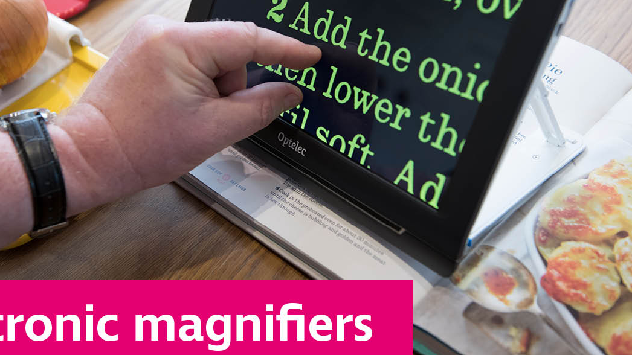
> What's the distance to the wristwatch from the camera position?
roughly 49.5 cm
